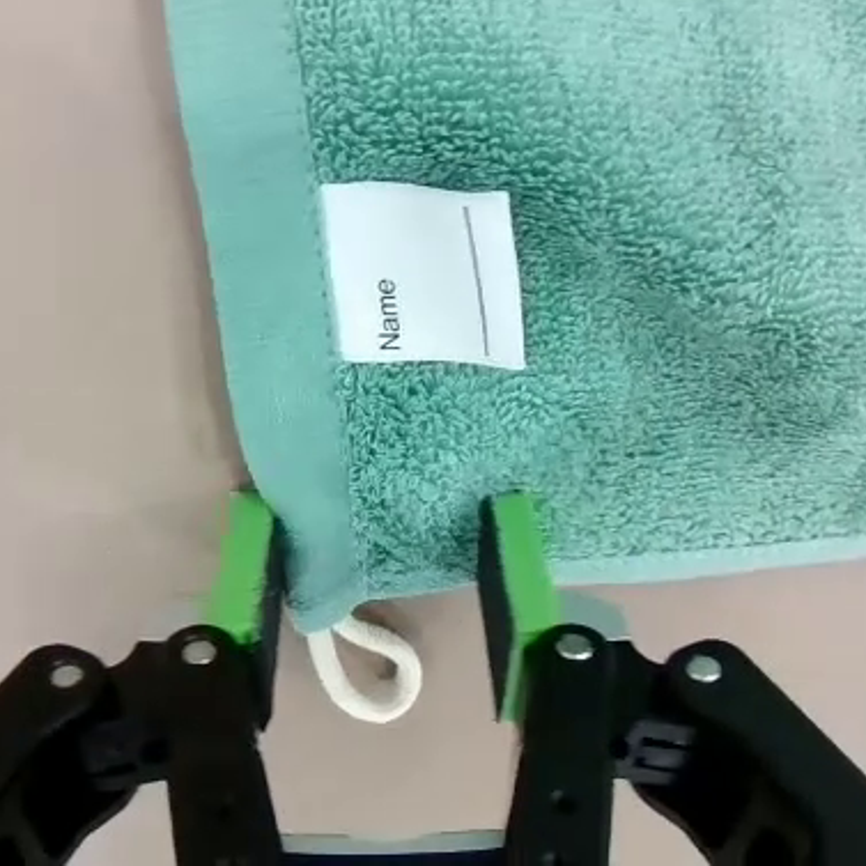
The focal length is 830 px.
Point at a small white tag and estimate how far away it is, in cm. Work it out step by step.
Position in the image: (419, 276)
Opposite edges: (329, 276), (517, 276)
Apparent size = 517 - 329 = 188 px
Actual size ≈ 2.9 cm
Depth = focal length · actual size / apparent size = 830 · 2.9 / 188 = 12.8 cm
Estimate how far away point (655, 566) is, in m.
0.155
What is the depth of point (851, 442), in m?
0.145
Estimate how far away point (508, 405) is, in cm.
13.8
